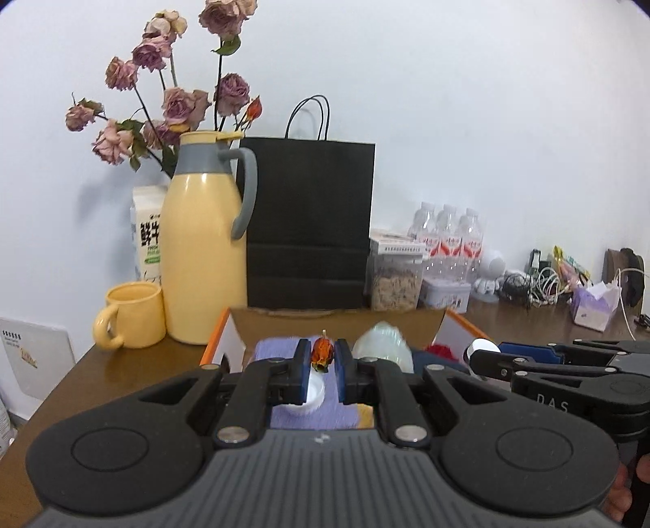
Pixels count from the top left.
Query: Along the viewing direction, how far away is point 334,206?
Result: 0.544m
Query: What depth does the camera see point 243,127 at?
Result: 0.392m
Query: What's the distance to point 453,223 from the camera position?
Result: 0.679m
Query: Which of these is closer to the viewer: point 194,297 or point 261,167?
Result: point 194,297
